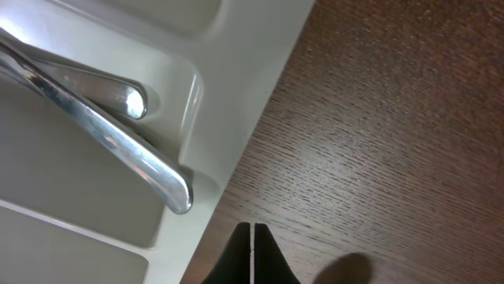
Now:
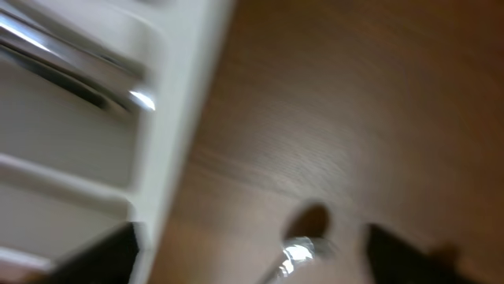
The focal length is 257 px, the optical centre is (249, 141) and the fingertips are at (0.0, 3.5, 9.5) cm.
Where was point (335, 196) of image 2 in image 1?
[387, 253]
